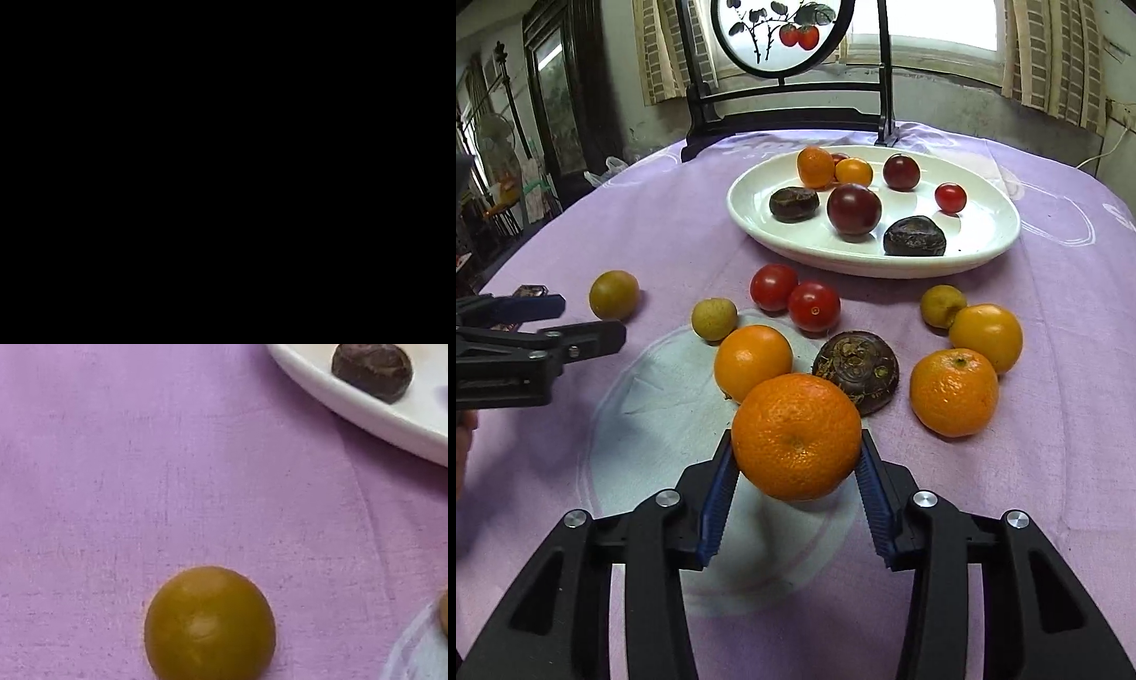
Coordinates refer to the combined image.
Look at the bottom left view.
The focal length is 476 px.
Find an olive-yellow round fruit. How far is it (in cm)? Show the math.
Position in the image: (208, 635)
Edge pixels: (144, 635), (276, 635)
Size in pixels = 276 − 144 = 132 px
Real size ≈ 3.7 cm
Depth = focal length × real size / size in pixels = 476 × 3.7 / 132 = 13.3 cm
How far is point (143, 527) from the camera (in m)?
0.177
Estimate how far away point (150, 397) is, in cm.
22.3
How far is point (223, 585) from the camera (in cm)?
12.9
